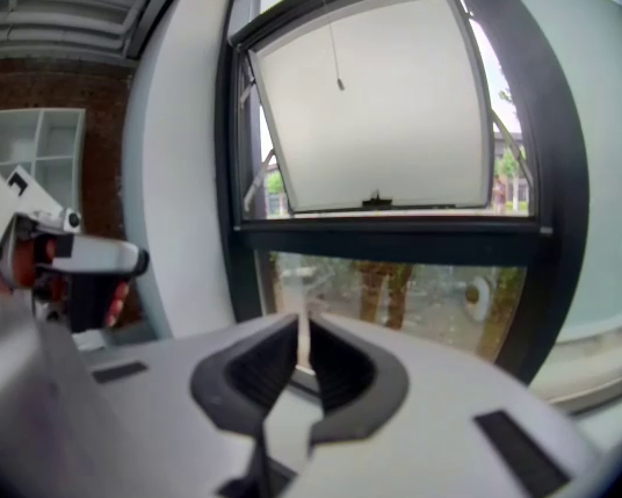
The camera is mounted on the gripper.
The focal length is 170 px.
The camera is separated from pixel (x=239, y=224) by 570mm.
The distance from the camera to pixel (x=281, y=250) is 516mm.
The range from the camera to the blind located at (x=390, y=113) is 456mm.
